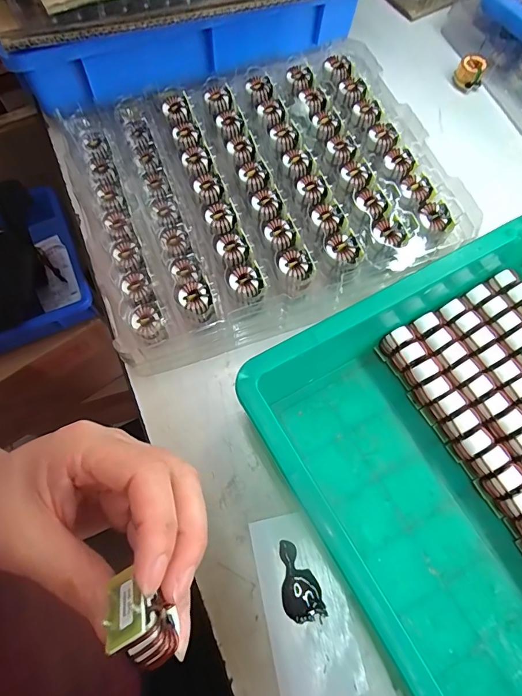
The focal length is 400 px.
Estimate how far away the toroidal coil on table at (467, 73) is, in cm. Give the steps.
Edge pixels: (479, 54), (461, 91)
Physical size ≈ 4.4 cm
Size in pixels = √((479 - 461)² + (91 - 54)²) = 41 px
Depth = focal length × physical size / size in pixels = 400 × 4.4 / 41 = 42.9 cm
